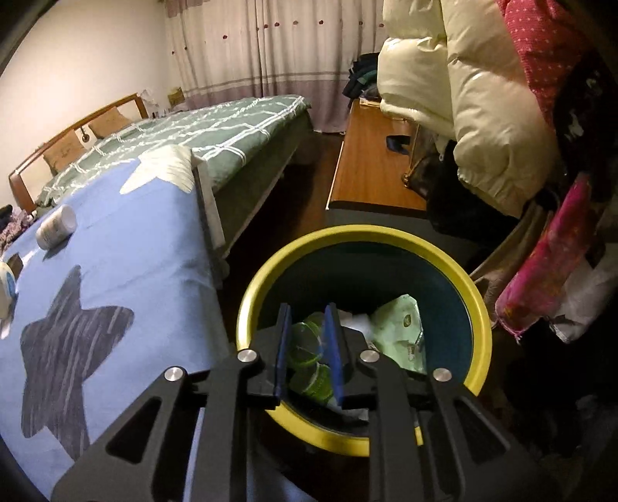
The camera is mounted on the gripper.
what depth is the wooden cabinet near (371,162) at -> It's 68.3 cm away.
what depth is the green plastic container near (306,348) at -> It's 25.3 cm away.
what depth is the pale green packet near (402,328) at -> It's 26.4 cm away.
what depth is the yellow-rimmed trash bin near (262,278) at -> It's 22.4 cm away.
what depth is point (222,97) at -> It's 245.1 cm away.
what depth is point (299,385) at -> It's 25.1 cm away.
